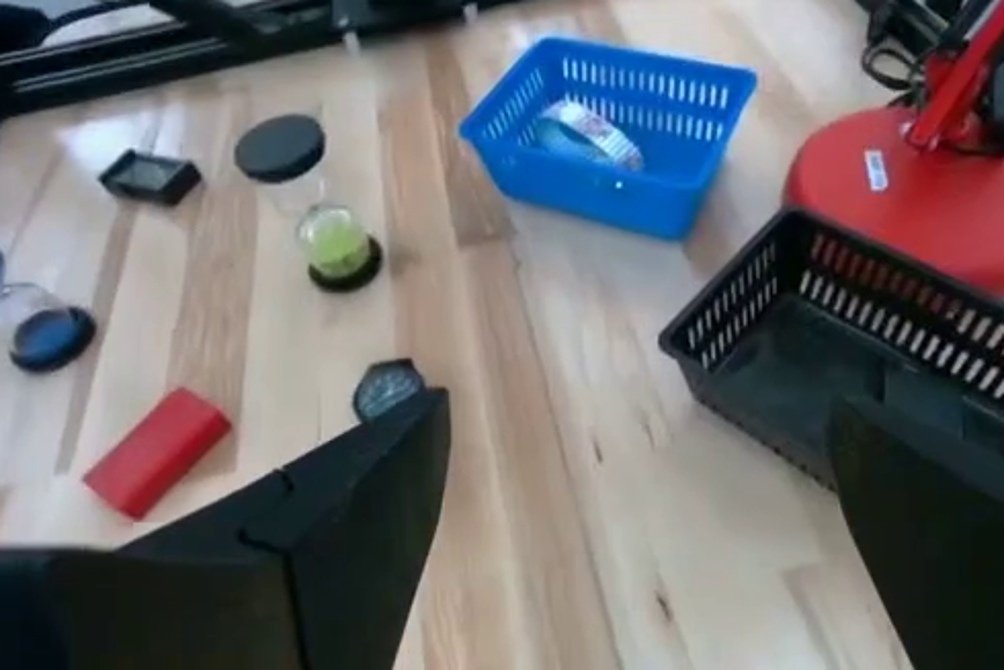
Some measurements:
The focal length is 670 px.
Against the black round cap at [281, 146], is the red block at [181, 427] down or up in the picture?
down

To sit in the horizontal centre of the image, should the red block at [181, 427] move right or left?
right

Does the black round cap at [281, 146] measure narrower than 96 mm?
yes

